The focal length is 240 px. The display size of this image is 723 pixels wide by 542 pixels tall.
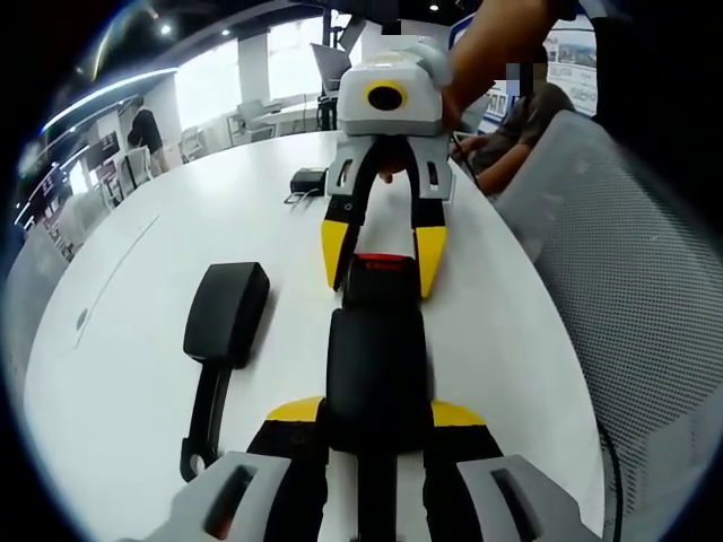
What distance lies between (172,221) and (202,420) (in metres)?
0.33

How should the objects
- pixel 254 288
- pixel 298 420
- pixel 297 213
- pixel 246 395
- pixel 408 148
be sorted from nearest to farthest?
pixel 298 420, pixel 246 395, pixel 254 288, pixel 408 148, pixel 297 213

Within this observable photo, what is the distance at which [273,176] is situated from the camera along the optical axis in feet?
1.11

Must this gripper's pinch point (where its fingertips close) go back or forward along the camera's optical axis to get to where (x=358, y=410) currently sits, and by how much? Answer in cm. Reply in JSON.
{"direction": "back", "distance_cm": 2.2}

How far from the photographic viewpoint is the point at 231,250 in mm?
210

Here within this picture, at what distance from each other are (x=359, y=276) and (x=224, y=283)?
3.67 inches

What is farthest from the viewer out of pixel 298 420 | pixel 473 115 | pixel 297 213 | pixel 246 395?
pixel 473 115

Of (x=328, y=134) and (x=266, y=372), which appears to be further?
(x=328, y=134)

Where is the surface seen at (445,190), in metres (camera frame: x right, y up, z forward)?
(0.054, 0.071, 0.157)

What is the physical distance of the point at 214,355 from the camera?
115mm

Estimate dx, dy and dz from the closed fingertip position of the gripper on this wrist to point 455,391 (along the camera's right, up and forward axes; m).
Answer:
(0.046, -0.002, 0.010)

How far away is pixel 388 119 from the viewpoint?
141mm

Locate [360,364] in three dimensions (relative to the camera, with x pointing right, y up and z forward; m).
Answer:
(-0.005, -0.035, 0.105)

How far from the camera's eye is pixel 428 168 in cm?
16.1

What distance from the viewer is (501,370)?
13.2cm

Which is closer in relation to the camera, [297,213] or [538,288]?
[538,288]

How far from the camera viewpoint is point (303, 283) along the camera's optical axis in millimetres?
181

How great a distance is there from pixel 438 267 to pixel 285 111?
86.76 inches

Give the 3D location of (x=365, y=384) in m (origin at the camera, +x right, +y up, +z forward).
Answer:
(-0.003, -0.042, 0.099)

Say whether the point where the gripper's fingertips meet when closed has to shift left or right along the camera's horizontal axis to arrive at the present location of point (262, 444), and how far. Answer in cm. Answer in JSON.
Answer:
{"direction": "left", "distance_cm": 4.1}

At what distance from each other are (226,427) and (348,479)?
0.08 meters

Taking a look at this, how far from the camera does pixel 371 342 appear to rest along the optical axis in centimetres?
11.0

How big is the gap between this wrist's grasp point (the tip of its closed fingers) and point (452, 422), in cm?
4.6

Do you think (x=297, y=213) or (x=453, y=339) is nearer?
(x=453, y=339)

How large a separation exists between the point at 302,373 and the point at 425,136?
0.19 metres

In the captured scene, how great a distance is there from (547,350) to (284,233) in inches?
10.12

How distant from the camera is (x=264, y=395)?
12.2cm
